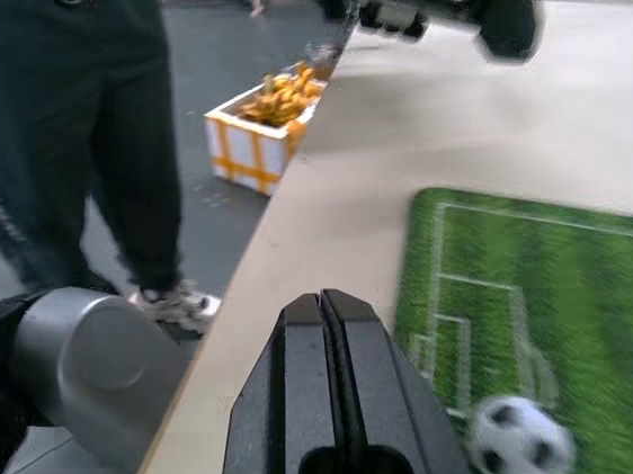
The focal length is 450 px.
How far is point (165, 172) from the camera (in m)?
0.867
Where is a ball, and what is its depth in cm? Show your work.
Position in the image: (523, 450)
Endpoints: (469, 444), (574, 444)
Size in the image = 574 - 469 = 105 px
Actual size: about 2.9 cm
Distance = focal length * actual size / size in the image = 450 * 2.9 / 105 = 12.4 cm
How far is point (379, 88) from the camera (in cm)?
30.0
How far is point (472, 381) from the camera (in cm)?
13.4
